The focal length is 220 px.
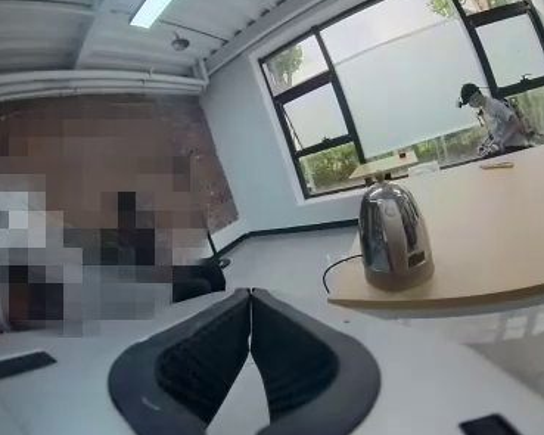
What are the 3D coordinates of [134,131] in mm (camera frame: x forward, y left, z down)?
(2239, 1651, -994)

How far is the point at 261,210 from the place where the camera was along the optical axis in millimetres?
3384

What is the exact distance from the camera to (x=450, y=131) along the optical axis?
81.45 inches

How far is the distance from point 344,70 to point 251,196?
2192 millimetres

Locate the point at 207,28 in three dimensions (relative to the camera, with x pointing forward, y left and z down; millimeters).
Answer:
(1980, 739, -2218)

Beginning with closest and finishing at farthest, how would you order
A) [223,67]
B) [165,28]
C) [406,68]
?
[165,28] → [406,68] → [223,67]

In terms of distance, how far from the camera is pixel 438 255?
48.0 centimetres

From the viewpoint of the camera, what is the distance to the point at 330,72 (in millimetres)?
2342

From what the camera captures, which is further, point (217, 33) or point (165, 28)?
point (217, 33)

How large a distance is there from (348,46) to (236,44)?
1454mm

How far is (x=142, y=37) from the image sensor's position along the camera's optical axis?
1.685 meters

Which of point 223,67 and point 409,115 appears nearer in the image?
point 409,115

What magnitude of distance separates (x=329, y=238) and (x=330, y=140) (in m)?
1.237

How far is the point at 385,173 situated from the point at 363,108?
1.076 metres

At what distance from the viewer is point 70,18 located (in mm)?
973

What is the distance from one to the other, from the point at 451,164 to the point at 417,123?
641mm

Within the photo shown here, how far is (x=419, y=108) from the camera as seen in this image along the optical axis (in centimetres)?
211.9

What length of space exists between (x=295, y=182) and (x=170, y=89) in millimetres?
2164

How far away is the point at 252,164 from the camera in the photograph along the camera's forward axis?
3.154 metres

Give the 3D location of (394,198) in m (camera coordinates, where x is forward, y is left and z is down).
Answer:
(0.408, -0.238, -0.032)

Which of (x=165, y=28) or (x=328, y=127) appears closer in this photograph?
(x=165, y=28)

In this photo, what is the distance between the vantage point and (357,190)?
2.743 metres

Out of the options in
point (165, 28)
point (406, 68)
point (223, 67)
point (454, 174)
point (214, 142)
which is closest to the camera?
point (454, 174)
